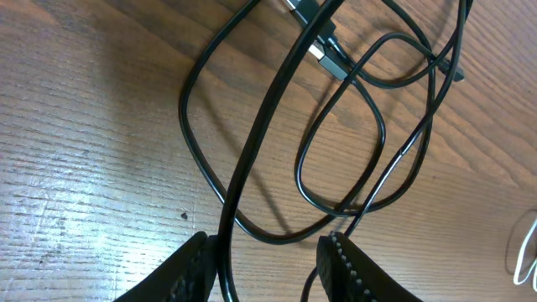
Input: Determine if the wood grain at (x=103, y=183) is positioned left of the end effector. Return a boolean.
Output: true
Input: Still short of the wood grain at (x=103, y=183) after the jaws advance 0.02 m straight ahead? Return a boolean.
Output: true
